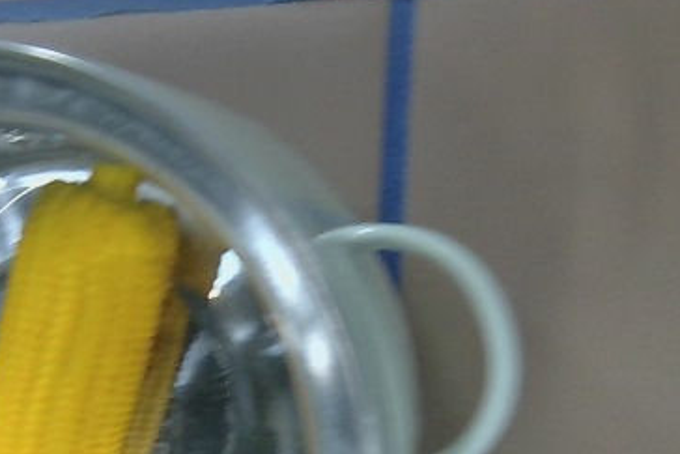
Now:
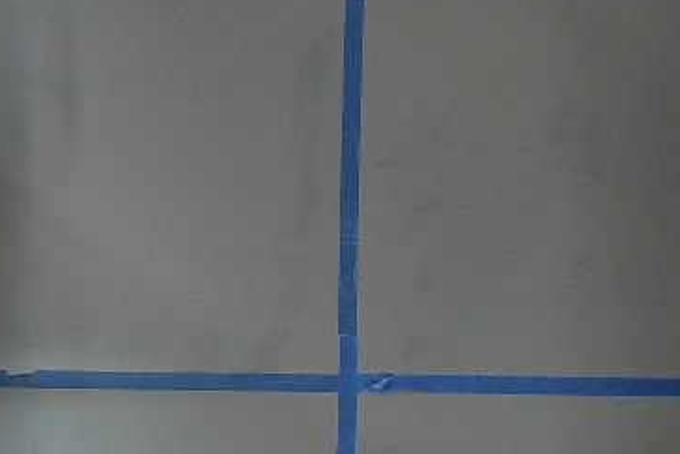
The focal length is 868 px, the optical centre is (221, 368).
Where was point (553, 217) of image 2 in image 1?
out of view
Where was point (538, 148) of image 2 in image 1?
out of view
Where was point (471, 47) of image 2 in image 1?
out of view
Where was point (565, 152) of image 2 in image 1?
out of view
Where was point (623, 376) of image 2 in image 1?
out of view
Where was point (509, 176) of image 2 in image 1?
out of view
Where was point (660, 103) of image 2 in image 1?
out of view
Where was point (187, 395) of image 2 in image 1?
out of view
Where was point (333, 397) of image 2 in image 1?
out of view
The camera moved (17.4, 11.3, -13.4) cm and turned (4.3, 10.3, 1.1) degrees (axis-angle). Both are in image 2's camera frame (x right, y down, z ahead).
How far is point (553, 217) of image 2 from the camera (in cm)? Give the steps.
In image 1: out of view, so can't triangulate
Depth by eye: about 46.4 cm
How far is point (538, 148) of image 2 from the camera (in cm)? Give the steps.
In image 1: out of view, so can't triangulate
Depth by eye: about 46.2 cm
